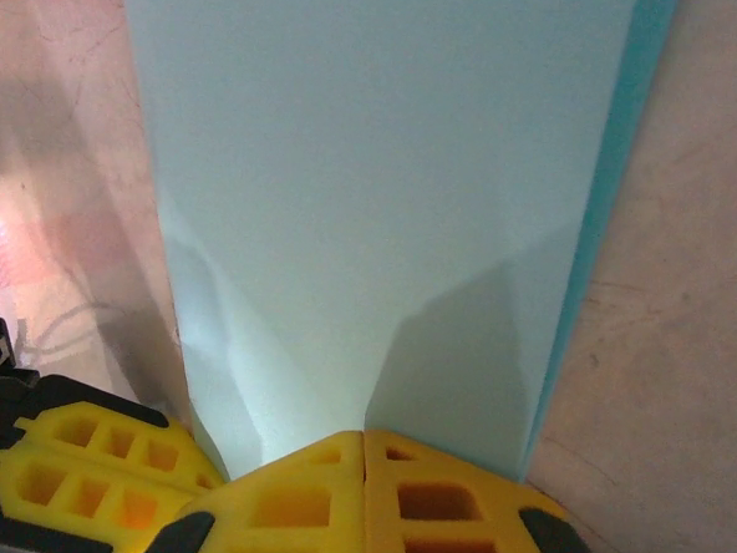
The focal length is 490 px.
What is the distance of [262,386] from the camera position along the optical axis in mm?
115

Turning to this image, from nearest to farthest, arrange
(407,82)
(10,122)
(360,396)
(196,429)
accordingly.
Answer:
(407,82) → (360,396) → (196,429) → (10,122)

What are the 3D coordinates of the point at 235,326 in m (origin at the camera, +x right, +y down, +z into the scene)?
(-0.032, 0.012, 0.116)

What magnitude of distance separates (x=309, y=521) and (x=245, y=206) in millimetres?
61

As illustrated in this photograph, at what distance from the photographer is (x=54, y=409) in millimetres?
135

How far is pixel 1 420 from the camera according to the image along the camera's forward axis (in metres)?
0.125

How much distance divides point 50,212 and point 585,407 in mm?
212

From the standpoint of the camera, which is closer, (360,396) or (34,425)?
(360,396)

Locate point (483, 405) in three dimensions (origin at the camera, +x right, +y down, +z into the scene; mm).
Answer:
(17, 19, 73)

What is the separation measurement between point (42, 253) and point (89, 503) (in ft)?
0.461

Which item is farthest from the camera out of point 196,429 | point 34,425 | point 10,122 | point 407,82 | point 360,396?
point 10,122

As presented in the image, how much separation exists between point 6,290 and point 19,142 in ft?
0.463

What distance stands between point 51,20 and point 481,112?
0.151 m

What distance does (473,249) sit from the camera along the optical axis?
2.66 inches

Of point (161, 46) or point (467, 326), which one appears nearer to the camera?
point (467, 326)

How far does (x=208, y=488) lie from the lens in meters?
0.142

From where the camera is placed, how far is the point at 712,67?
0.150 feet

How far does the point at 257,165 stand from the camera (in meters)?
0.095

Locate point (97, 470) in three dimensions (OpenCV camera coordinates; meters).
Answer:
(-0.072, 0.051, 0.127)

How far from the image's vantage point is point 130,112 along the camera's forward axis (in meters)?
0.126

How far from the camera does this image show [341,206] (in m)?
0.083

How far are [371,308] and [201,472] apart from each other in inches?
3.72

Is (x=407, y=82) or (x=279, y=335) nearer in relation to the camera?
(x=407, y=82)
